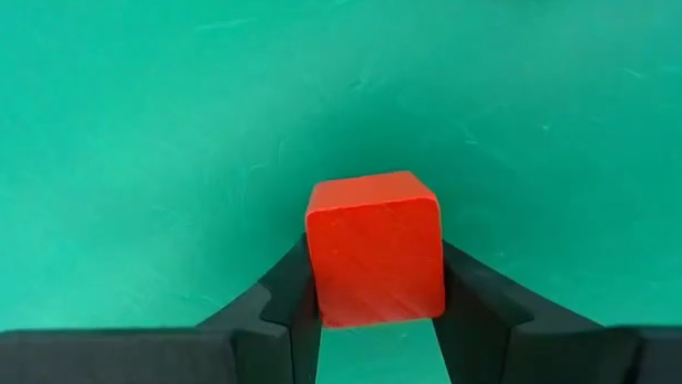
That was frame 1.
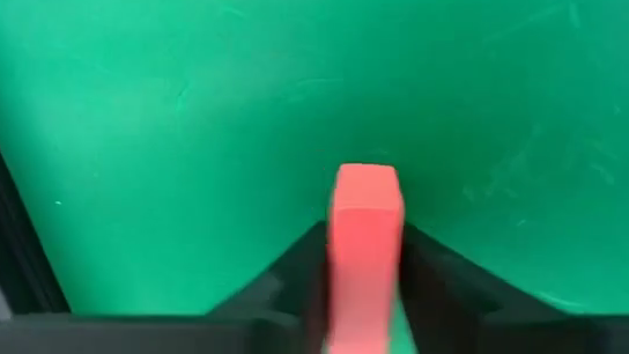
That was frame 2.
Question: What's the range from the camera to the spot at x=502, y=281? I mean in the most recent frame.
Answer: 6.8 cm.

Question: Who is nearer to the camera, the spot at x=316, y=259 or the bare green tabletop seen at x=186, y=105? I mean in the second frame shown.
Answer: The spot at x=316, y=259.

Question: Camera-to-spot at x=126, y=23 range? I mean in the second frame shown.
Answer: 11.5 cm.

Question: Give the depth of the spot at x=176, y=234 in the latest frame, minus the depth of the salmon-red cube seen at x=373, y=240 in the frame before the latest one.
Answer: 5.5 cm.

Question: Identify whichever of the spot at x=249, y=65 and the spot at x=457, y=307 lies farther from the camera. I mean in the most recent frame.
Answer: The spot at x=249, y=65.

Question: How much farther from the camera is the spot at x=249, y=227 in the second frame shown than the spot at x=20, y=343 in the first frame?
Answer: 9.3 cm.

